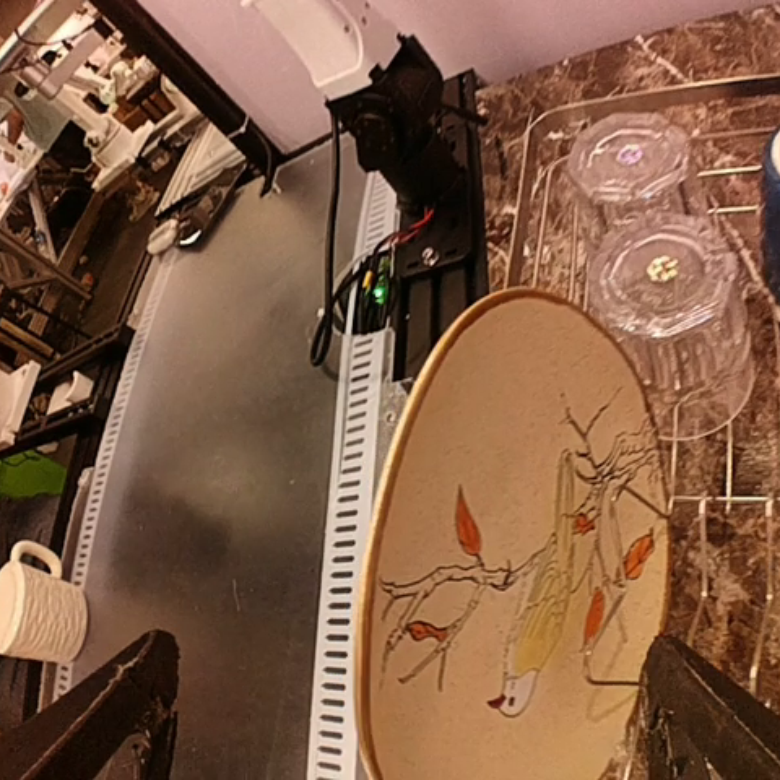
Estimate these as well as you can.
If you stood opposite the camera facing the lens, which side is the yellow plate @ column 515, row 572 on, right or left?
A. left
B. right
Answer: A. left
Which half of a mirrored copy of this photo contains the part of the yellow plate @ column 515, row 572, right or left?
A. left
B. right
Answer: A. left
